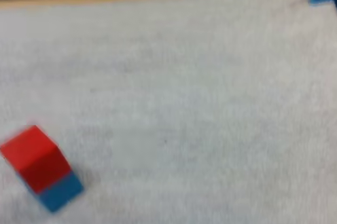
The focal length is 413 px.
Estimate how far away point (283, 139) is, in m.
0.46
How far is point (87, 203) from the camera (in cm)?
42.2
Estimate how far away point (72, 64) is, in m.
0.61
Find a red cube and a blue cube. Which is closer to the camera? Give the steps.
Red cube: at (33, 155), depth ≈ 36.8 cm
Blue cube: at (60, 191), depth ≈ 40.6 cm
Compare the depths: 36.8 < 40.6
Closer to the camera: red cube
